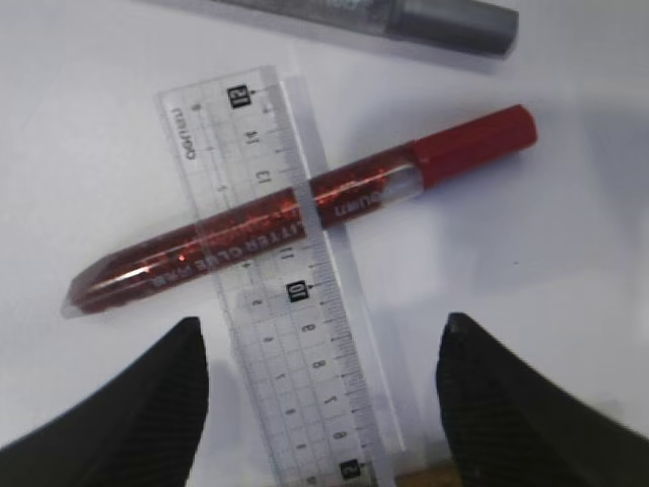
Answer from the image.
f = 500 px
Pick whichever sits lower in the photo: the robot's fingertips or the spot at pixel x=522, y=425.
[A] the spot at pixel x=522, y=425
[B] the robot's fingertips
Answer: A
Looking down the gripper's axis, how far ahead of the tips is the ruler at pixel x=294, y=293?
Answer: 1.1cm.
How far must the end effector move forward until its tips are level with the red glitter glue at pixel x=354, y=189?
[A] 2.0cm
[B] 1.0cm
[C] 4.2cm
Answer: A
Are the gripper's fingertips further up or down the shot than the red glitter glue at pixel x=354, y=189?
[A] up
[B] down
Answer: B
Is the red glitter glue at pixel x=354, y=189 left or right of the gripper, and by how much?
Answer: Right by 0.9cm.
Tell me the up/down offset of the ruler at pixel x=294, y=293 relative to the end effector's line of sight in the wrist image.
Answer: Up by 0.3cm.
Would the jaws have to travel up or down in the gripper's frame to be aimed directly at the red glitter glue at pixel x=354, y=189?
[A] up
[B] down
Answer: A
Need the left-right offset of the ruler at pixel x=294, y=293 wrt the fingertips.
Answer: Left by 0.7cm.
